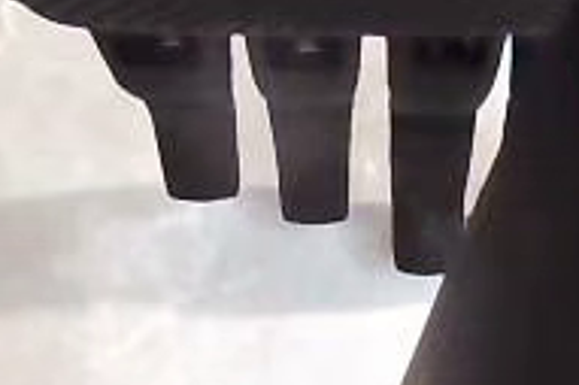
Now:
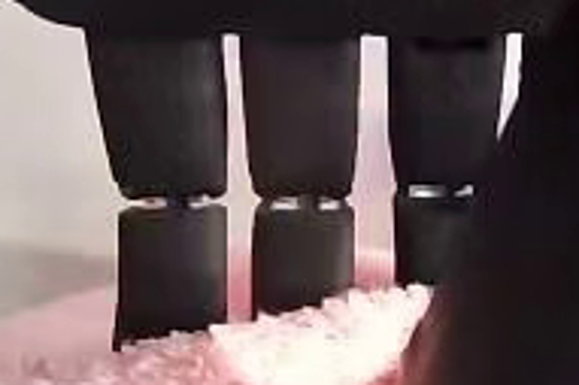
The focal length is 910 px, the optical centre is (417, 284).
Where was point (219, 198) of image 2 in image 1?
moved
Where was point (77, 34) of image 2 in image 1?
moved
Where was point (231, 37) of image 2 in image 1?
on the gripper
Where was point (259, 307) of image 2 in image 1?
moved
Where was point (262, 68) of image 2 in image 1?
on the gripper
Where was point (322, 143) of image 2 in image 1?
on the gripper
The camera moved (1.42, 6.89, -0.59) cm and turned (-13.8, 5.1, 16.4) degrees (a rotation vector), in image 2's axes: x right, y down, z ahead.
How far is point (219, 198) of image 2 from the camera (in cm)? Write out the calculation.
Same point in image 1: it moved, so can't triangulate
Depth by eye ~ 5.4 cm
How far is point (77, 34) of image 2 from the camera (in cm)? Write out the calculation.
Same point in image 1: it moved, so can't triangulate
Depth by eye ~ 5.3 cm
